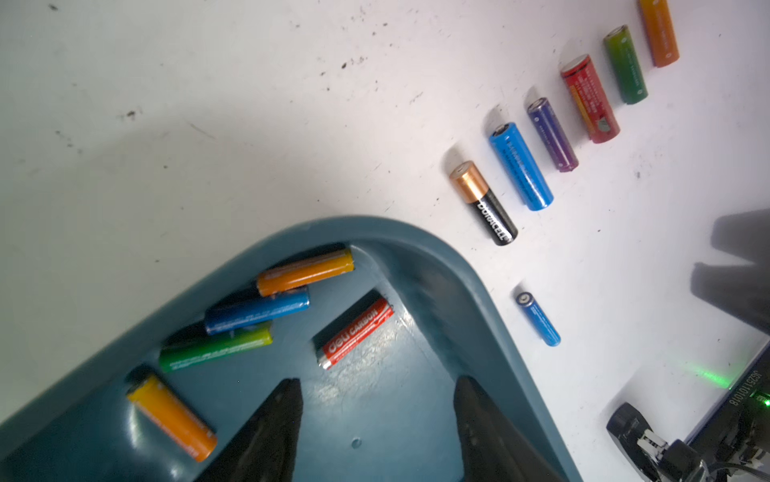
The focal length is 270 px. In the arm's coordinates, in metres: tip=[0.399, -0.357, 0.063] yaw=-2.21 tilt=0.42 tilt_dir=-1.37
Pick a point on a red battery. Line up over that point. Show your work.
Red battery: at (357, 331)
Going straight down, the gripper lands at: (358, 333)
Gap right in the image ≈ -0.001 m
Gap up in the image ≈ 0.001 m
Image right, in the arm's axes = (cos(yaw), sin(yaw)) = (cos(-2.21), sin(-2.21)) = (-0.597, -0.803)
Image up, in the arm's axes = (-sin(yaw), cos(yaw)) = (0.803, -0.597)
Move = gap right × image right + gap up × image up = -0.001 × (-0.597, -0.803) + 0.001 × (0.803, -0.597) = (0.001, 0.000) m
Goal = tip + move = (0.399, -0.357) + (0.001, 0.000) = (0.400, -0.357) m
Distance to move = √(0.001² + 0.000²) = 0.001 m
Lined up to begin with (within 0.02 m)? 0.001 < 0.02, so yes
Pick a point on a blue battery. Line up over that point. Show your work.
Blue battery: at (258, 311)
Going straight down, the gripper lands at: (358, 333)
Gap right in the image ≈ -0.045 m
Gap up in the image ≈ 0.017 m
Image right, in the arm's axes = (cos(yaw), sin(yaw)) = (cos(-2.21), sin(-2.21)) = (-0.597, -0.803)
Image up, in the arm's axes = (-sin(yaw), cos(yaw)) = (0.803, -0.597)
Move = gap right × image right + gap up × image up = -0.045 × (-0.597, -0.803) + 0.017 × (0.803, -0.597) = (0.041, 0.026) m
Goal = tip + move = (0.399, -0.357) + (0.041, 0.026) = (0.440, -0.331) m
Distance to move = √(0.041² + 0.026²) = 0.049 m
Lined up to begin with (within 0.02 m)? 0.049 ≥ 0.02, so no
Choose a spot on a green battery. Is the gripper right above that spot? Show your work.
Green battery: at (217, 348)
Going straight down, the gripper lands at: (358, 333)
Gap right in the image ≈ -0.062 m
Gap up in the image ≈ 0.003 m
Image right, in the arm's axes = (cos(yaw), sin(yaw)) = (cos(-2.21), sin(-2.21)) = (-0.597, -0.803)
Image up, in the arm's axes = (-sin(yaw), cos(yaw)) = (0.803, -0.597)
Move = gap right × image right + gap up × image up = -0.062 × (-0.597, -0.803) + 0.003 × (0.803, -0.597) = (0.039, 0.048) m
Goal = tip + move = (0.399, -0.357) + (0.039, 0.048) = (0.438, -0.309) m
Distance to move = √(0.039² + 0.048²) = 0.062 m
Lined up (within 0.02 m)? 0.062 ≥ 0.02, so no
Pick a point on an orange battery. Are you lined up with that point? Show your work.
Orange battery: at (306, 272)
Going straight down, the gripper lands at: (358, 333)
Gap right in the image ≈ -0.024 m
Gap up in the image ≈ 0.032 m
Image right, in the arm's axes = (cos(yaw), sin(yaw)) = (cos(-2.21), sin(-2.21)) = (-0.597, -0.803)
Image up, in the arm's axes = (-sin(yaw), cos(yaw)) = (0.803, -0.597)
Move = gap right × image right + gap up × image up = -0.024 × (-0.597, -0.803) + 0.032 × (0.803, -0.597) = (0.040, 0.000) m
Goal = tip + move = (0.399, -0.357) + (0.040, 0.000) = (0.439, -0.357) m
Distance to move = √(0.040² + 0.000²) = 0.040 m
Lined up (within 0.02 m)? 0.040 ≥ 0.02, so no
